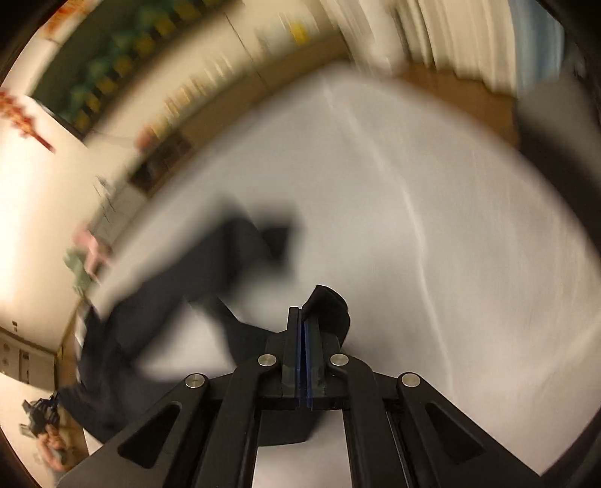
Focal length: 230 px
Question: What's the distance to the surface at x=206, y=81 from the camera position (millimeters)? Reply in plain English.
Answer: 1183 millimeters.

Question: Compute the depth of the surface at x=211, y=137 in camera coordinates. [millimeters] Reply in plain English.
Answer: It's about 1259 millimeters away.

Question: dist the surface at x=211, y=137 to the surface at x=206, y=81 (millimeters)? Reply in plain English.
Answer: They're about 481 millimeters apart.

